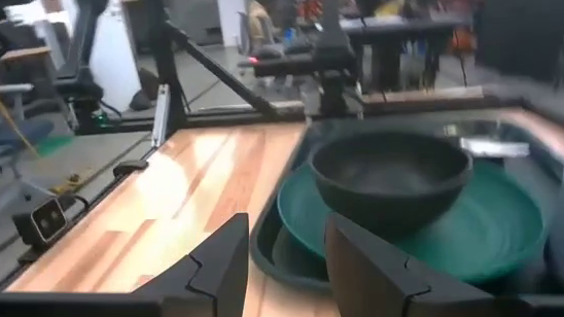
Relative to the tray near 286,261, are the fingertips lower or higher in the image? higher
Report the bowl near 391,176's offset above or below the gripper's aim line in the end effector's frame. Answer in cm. down 10.5
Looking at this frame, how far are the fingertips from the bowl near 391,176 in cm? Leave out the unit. 36.0
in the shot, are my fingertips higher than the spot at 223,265 yes
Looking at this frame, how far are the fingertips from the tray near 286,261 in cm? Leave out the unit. 23.7
